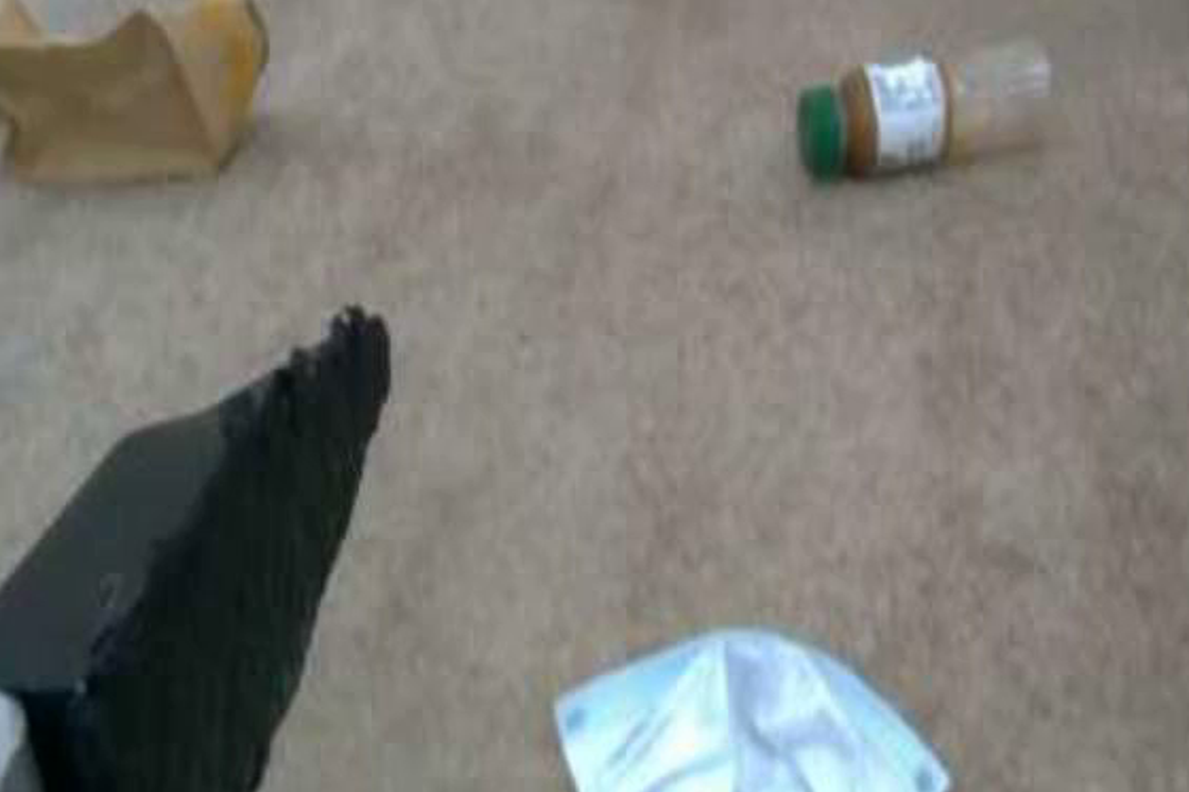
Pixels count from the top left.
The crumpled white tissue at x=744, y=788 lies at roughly 36.5 cm from the camera.
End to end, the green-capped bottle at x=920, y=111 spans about 17.3 cm.
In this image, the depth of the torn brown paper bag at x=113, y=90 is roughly 63.0 cm.
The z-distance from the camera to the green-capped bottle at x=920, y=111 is 64.2 cm.
